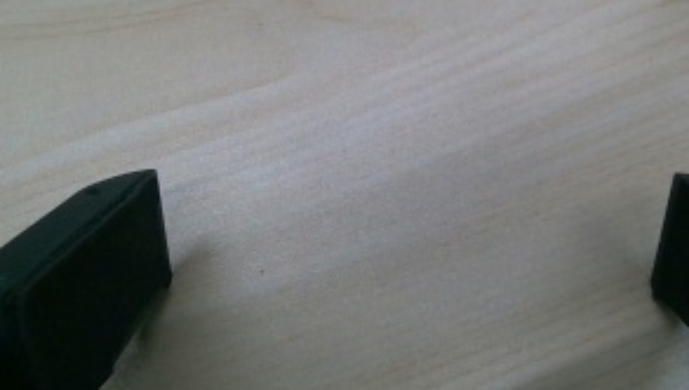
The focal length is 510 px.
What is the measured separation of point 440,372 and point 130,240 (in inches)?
2.35

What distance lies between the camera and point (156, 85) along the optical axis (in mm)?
123

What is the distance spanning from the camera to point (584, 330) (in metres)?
0.10

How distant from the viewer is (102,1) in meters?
0.13

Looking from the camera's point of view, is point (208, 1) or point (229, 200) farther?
point (208, 1)

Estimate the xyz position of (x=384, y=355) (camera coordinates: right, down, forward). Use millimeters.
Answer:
(8, 30, 98)

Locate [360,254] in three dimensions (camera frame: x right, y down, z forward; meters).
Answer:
(0.004, 0.012, 0.106)

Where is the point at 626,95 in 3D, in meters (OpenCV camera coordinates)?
(0.067, -0.024, 0.118)

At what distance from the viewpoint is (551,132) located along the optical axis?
11.5cm

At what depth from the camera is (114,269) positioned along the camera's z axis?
0.247 ft

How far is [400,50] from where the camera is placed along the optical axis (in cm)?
12.4

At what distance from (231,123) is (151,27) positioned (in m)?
0.04

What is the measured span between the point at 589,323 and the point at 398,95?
6.3 cm

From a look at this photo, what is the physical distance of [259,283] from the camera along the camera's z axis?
10.5 cm

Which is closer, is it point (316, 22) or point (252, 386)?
point (252, 386)

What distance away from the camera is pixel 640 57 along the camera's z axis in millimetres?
121

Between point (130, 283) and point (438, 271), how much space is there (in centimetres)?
5.7

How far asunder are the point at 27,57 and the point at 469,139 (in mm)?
109

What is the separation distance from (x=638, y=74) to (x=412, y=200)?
0.215 ft

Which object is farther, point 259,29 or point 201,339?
point 259,29

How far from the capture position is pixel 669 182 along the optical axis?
0.11 m
